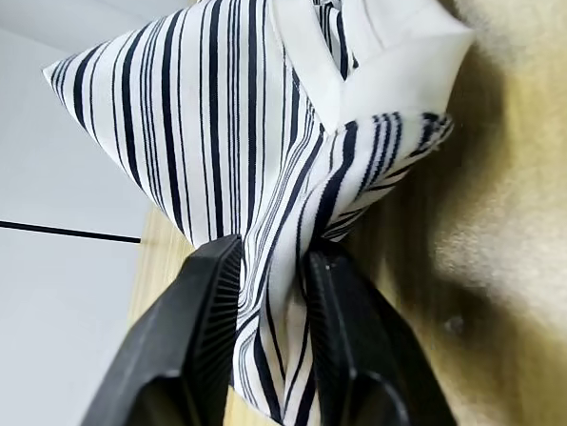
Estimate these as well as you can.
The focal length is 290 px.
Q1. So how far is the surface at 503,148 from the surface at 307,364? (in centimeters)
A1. 8.7 centimeters

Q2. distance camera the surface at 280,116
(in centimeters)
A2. 15.7 centimeters

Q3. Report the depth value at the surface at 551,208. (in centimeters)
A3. 7.3 centimeters

